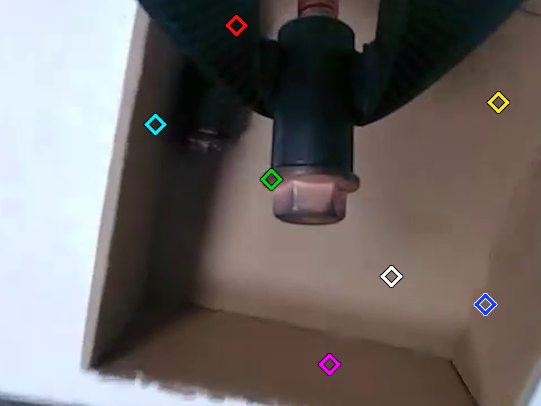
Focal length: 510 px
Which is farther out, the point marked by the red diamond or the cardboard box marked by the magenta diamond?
cardboard box marked by the magenta diamond
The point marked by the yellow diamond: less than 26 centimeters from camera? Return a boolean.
True
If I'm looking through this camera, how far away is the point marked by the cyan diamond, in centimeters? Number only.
18.5
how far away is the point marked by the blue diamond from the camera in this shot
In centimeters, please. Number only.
23.5
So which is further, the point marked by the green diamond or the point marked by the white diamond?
point marked by the white diamond
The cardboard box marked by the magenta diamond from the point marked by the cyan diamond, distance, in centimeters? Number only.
12.7
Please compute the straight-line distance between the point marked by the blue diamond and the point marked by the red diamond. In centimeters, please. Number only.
19.2
